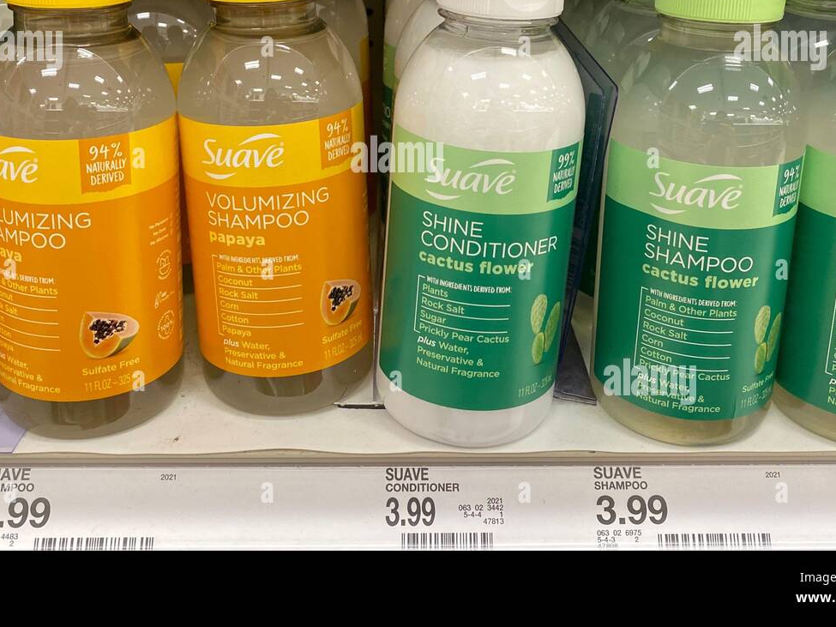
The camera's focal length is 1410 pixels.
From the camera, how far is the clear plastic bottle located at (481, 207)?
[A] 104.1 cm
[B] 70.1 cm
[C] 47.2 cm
C
